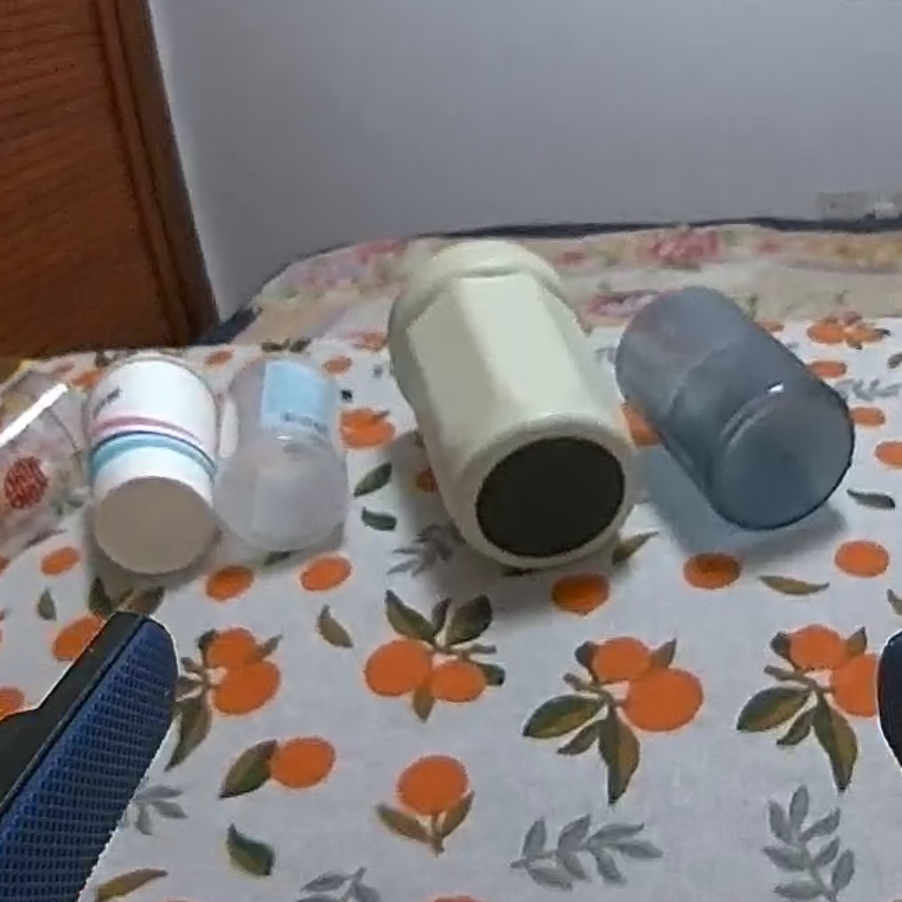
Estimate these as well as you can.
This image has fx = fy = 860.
Q1. Suppose the right side of the image were blacked out. Would the blue translucent cup be hidden?
A1. Yes

Q2. Between saying the blue translucent cup is on the photo's right and saying it is on the photo's left, which is the mistake, the second or the first?
A2. The second

